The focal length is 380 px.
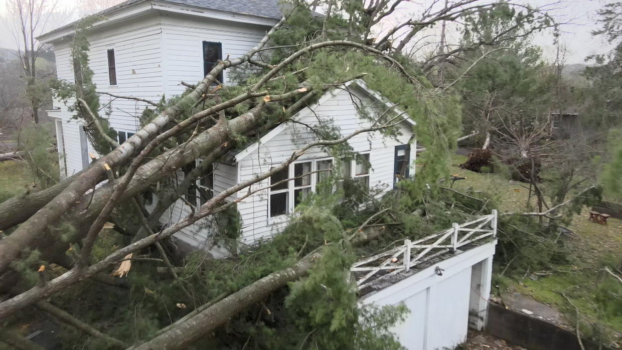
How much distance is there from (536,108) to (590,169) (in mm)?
6940

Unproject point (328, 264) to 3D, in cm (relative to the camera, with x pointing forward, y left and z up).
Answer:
(418, -19, -98)

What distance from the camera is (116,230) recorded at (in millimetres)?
7637

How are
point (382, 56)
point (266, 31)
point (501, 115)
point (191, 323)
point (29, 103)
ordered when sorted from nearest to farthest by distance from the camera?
1. point (191, 323)
2. point (382, 56)
3. point (29, 103)
4. point (266, 31)
5. point (501, 115)

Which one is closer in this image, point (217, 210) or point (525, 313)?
point (217, 210)

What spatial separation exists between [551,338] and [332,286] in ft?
20.1

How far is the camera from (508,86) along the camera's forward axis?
550 inches

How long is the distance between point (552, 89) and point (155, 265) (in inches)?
755

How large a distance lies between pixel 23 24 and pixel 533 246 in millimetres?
31862

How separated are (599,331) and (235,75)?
31.3 ft

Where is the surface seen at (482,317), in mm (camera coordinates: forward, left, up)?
(8852, -3970, -3298)

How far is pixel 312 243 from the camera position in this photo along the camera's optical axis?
6.67 m

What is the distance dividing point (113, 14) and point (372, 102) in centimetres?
708

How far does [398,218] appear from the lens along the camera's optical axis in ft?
27.1

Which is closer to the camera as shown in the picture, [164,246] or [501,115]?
[164,246]

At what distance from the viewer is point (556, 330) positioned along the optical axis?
25.1ft

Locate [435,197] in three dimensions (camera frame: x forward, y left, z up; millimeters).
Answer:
(8836, -2864, -526)

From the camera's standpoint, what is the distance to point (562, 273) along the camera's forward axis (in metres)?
9.95

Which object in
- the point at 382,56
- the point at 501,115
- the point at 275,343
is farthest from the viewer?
the point at 501,115

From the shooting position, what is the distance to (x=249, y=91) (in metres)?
5.95

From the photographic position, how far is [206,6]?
374 inches

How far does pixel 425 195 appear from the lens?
29.2 feet

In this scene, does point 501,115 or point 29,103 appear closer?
point 29,103
